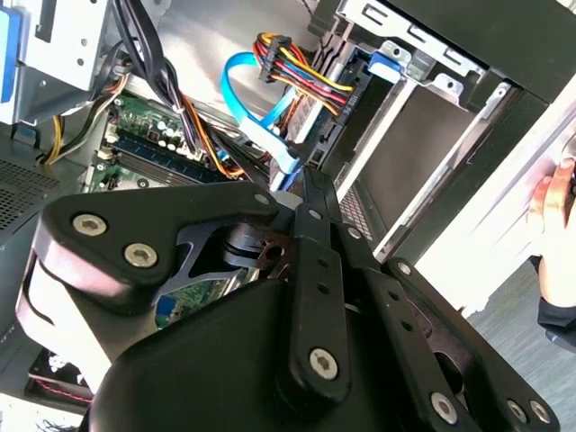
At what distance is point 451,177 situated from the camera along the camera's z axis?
20.4 cm

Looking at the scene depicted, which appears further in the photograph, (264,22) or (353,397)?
(264,22)

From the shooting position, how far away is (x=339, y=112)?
0.195 meters

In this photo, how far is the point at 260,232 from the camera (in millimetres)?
116

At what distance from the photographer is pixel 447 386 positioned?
71mm

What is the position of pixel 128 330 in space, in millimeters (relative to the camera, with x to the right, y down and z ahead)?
(-31, 23, 68)

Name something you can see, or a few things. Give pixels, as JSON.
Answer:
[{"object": "blue cable", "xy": [230, 94]}]

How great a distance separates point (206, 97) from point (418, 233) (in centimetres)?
23.8

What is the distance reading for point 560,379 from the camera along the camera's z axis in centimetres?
193.8

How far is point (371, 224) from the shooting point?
298 mm

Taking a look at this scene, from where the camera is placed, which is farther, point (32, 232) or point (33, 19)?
point (32, 232)

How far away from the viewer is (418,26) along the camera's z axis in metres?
0.167

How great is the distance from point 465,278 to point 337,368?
1.531 ft

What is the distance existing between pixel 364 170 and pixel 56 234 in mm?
327

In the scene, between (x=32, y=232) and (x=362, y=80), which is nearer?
(x=362, y=80)

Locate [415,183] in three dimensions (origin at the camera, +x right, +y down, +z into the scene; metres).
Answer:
(0.096, -0.023, 0.265)

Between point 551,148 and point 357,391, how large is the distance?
0.426m

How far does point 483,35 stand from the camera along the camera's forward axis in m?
0.165
